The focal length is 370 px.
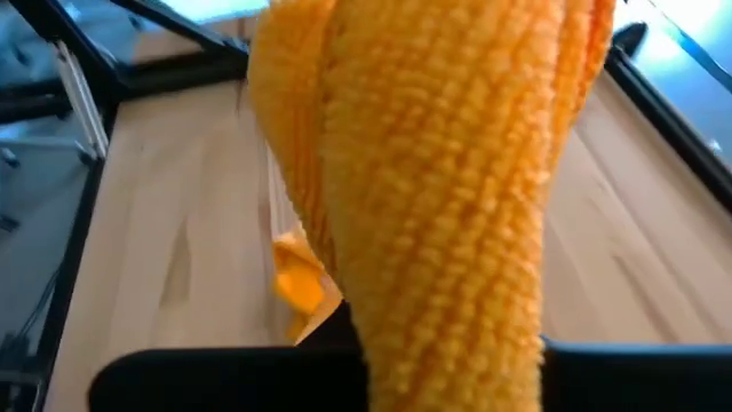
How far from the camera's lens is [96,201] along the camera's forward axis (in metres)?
0.478

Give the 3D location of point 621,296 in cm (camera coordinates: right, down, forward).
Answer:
(24.5, 8.9, 36.4)

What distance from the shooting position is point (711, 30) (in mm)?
556

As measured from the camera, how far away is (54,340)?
1.254ft

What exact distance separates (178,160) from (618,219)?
55.0 cm

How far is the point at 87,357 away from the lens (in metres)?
0.372

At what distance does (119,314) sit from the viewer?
39.4 centimetres

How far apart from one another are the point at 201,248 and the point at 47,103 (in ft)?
1.297

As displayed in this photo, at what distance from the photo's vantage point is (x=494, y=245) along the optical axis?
0.197 ft

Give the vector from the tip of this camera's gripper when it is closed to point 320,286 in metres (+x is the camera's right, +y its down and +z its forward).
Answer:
(-0.058, 0.053, 0.224)

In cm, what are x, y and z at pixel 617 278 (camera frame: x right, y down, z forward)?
(24.7, 7.3, 37.4)

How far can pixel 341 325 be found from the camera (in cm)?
6.5

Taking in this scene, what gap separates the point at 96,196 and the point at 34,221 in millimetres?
1450

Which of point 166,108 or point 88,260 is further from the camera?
point 166,108

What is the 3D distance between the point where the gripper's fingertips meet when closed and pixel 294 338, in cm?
29.5

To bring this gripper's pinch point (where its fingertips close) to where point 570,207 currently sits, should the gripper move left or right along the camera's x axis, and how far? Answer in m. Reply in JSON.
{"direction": "right", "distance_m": 0.213}

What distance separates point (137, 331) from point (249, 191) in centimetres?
19.3

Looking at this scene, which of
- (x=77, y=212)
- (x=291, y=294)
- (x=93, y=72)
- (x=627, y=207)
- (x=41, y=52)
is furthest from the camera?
(x=41, y=52)

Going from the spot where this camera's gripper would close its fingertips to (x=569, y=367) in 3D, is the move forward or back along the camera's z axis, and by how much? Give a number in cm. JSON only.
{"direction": "back", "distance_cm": 7.5}

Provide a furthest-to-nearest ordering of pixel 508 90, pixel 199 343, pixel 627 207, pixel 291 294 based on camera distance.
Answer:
pixel 627 207
pixel 199 343
pixel 291 294
pixel 508 90

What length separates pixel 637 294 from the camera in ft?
1.192

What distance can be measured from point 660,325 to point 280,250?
37.0cm

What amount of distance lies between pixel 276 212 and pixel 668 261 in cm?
42.9

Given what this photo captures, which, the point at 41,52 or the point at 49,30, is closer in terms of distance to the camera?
the point at 49,30

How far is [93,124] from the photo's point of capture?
51.4 cm

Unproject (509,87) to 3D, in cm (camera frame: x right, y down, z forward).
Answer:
(2.3, -2.0, 6.2)

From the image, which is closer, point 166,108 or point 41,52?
point 166,108
